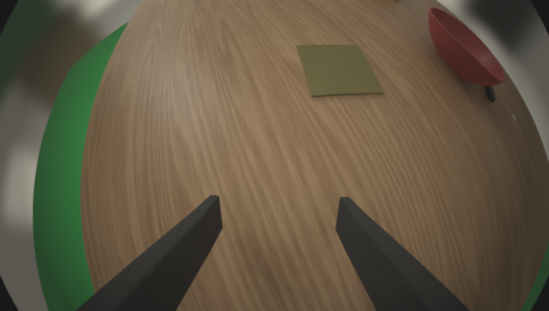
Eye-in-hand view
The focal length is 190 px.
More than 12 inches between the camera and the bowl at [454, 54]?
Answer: No.
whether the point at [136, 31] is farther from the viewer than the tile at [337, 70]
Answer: Yes.
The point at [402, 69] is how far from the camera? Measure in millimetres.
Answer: 162 millimetres.
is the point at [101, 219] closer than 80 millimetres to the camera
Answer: No.
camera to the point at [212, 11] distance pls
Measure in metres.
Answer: 0.228 metres.
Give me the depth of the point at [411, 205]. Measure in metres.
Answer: 0.113 metres.
